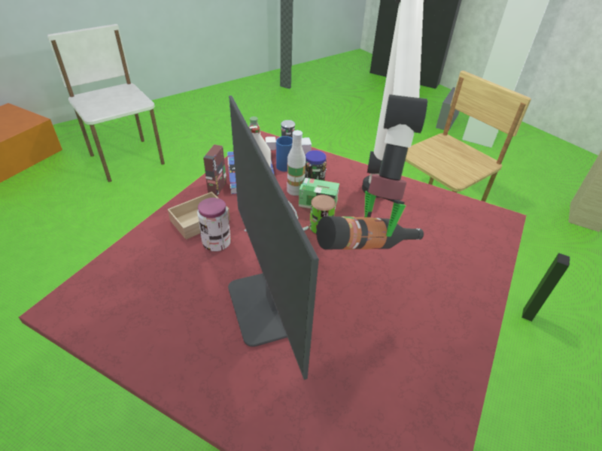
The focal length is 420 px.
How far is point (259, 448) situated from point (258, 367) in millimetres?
179

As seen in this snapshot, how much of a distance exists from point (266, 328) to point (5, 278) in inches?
73.42

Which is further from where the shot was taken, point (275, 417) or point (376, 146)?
point (376, 146)

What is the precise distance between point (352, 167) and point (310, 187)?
30.3 cm

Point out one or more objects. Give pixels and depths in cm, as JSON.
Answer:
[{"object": "bottle", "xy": [296, 164], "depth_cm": 140.7}, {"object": "mug", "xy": [283, 152], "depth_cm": 154.2}, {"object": "monitor", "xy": [273, 253], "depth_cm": 88.6}, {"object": "jar", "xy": [214, 224], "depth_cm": 119.6}]

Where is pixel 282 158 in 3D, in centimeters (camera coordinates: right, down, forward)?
(-6.8, -24.5, 156.2)

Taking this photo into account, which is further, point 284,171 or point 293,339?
point 284,171

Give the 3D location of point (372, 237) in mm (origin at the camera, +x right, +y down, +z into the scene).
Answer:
(165, 29, 975)

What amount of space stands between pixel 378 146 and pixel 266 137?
0.505 meters

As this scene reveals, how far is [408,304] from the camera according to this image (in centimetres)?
115.1

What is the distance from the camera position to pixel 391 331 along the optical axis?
1.084 m

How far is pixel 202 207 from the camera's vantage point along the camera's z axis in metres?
1.199

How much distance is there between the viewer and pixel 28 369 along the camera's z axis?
1.851 m

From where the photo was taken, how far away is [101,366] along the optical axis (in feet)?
3.226

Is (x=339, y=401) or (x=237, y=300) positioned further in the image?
(x=237, y=300)

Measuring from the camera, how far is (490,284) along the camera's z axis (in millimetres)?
1216

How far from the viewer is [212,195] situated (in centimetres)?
141.5

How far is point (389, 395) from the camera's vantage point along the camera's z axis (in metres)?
0.958
